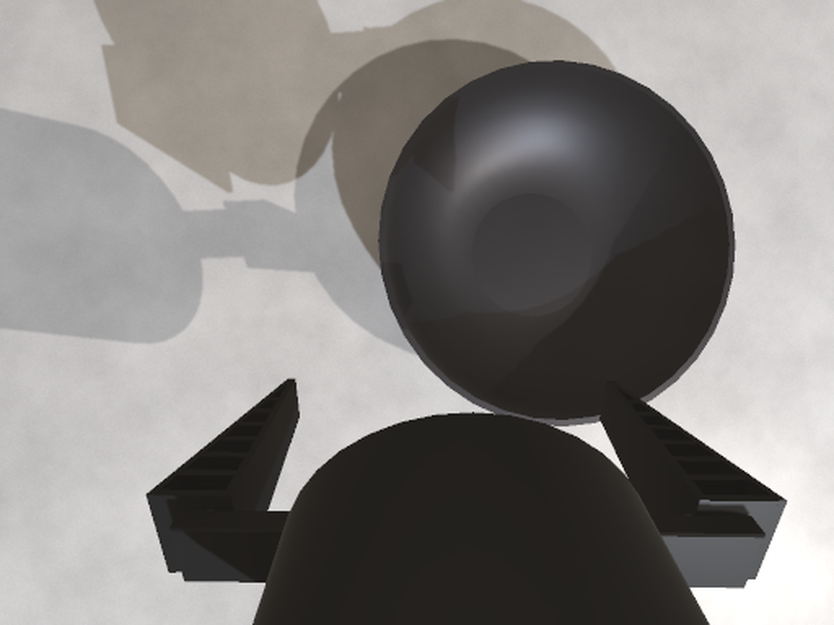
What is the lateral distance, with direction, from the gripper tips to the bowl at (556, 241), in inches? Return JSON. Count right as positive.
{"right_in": 2.5}
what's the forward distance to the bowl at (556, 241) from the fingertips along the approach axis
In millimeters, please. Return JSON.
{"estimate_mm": 115}
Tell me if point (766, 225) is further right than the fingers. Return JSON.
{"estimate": true}
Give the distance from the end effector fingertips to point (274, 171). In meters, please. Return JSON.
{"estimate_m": 0.162}
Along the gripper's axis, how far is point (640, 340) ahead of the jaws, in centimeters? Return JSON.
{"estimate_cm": 8.1}
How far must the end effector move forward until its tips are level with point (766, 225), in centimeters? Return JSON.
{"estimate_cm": 13.5}
